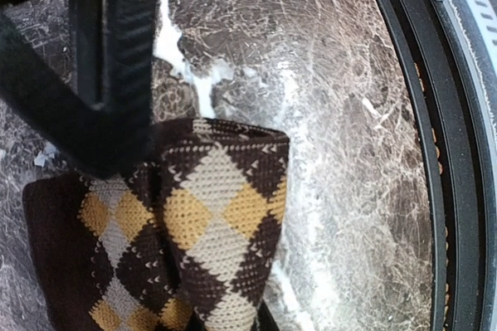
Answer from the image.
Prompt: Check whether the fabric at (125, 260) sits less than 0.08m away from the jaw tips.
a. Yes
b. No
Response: a

